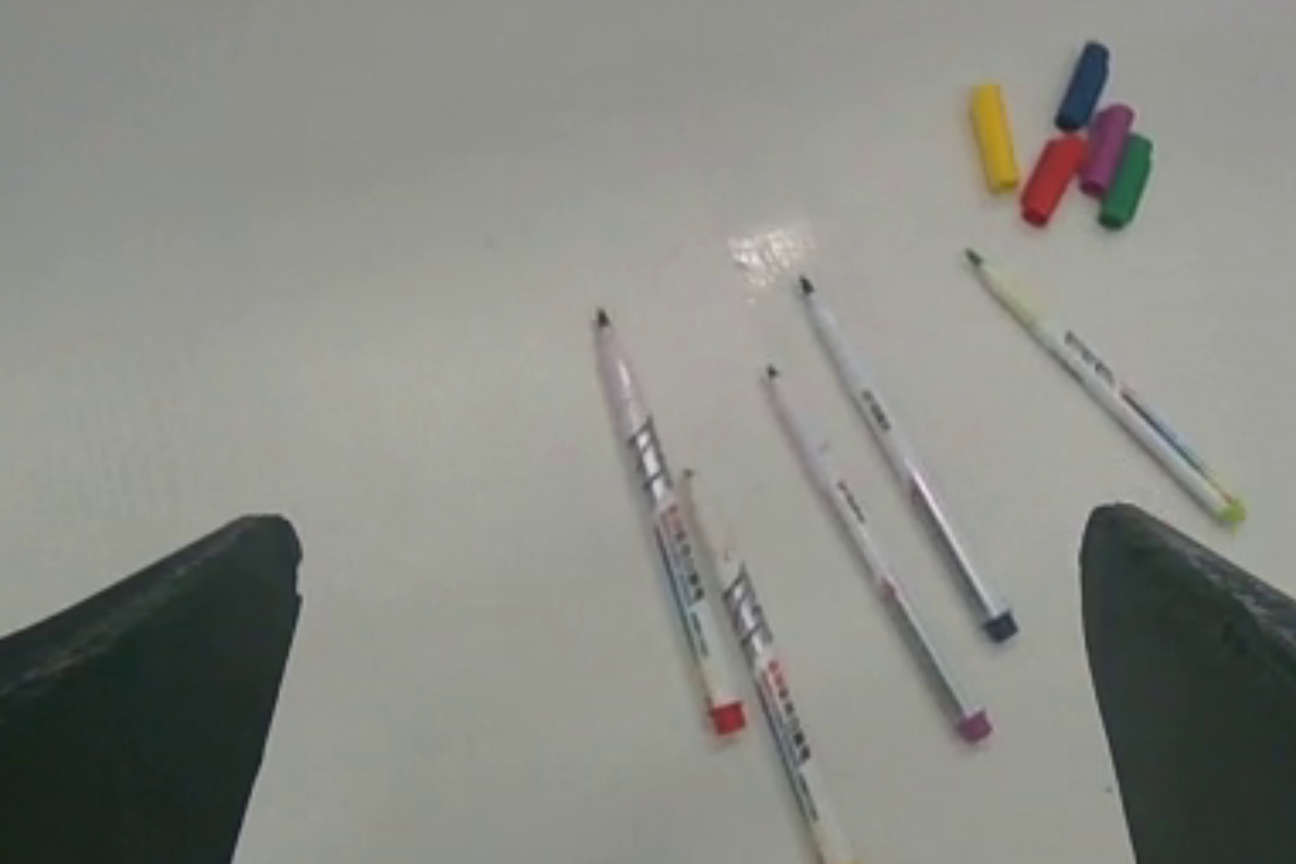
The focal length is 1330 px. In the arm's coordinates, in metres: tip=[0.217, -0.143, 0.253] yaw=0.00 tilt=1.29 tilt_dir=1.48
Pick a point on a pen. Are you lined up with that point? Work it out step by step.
Pen: pixel (896, 447)
Spot straight below the gripper: (445, 776)
Gap right in the picture ≈ 0.133 m
Gap up in the picture ≈ 0.106 m
Picture right, in the arm's axes = (cos(yaw), sin(yaw)) = (cos(0.00), sin(0.00)) = (1.000, 0.000)
Picture up, in the arm's axes = (-sin(yaw), cos(yaw)) = (0.000, 1.000)
Move = gap right · picture right + gap up · picture up = 0.133 · (1.000, 0.000) + 0.106 · (0.000, 1.000) = (0.133, 0.106) m
Target = tip + move = (0.217, -0.143) + (0.133, 0.106) = (0.350, -0.037) m
Distance to move = √(0.133² + 0.106²) = 0.170 m
Lined up (within 0.02 m)? 0.170 ≥ 0.02, so no
